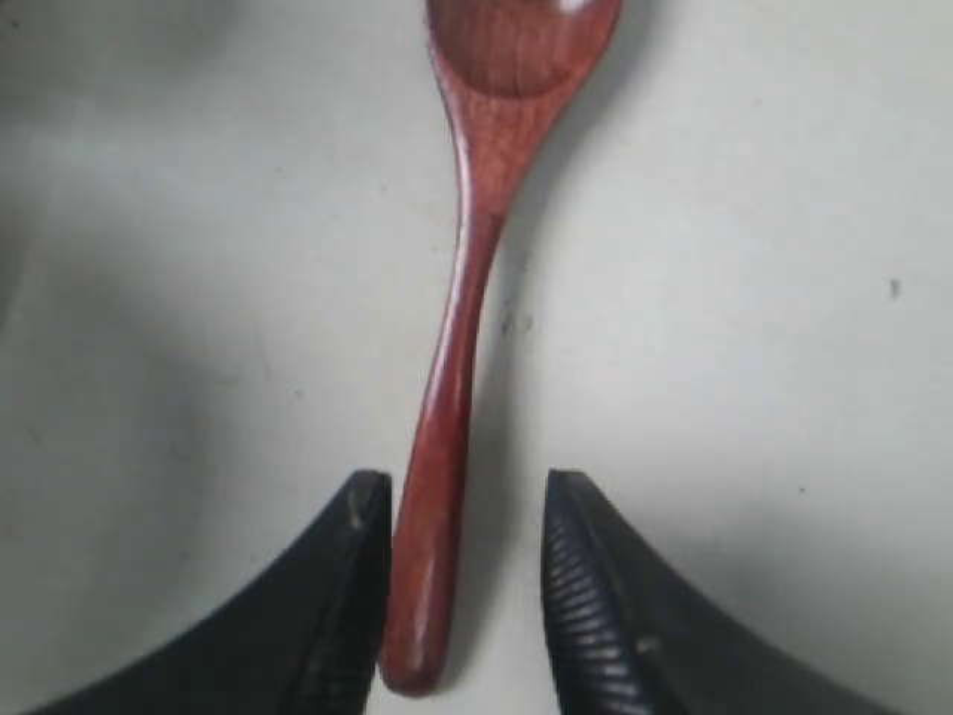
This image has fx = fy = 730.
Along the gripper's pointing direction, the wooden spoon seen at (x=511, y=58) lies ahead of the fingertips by 2.0 inches.
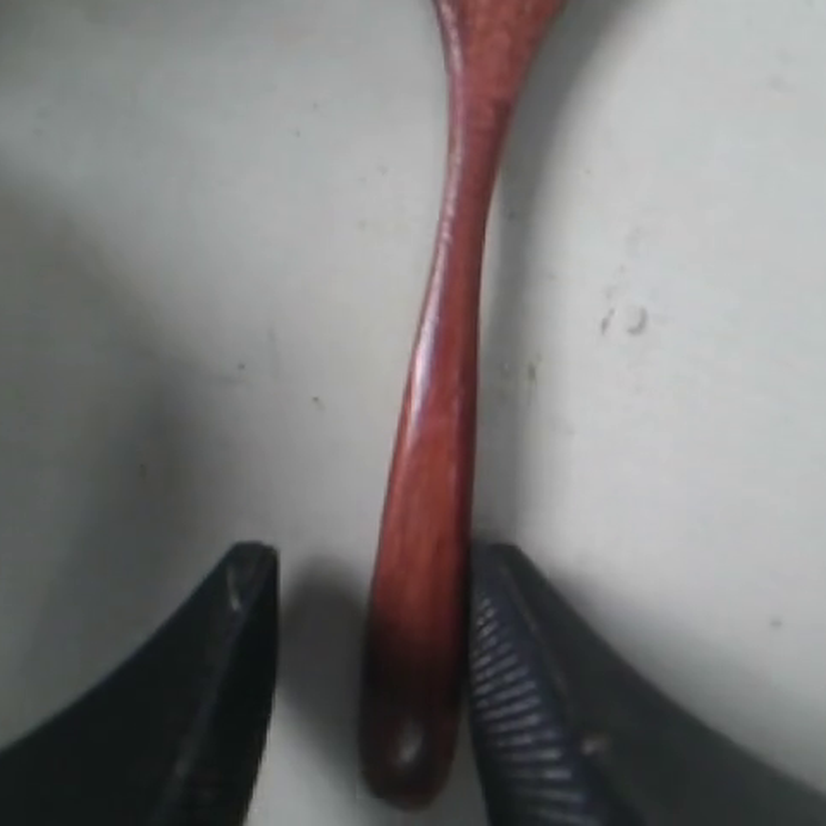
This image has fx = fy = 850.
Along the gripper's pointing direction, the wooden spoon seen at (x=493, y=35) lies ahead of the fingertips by 1.4 inches.
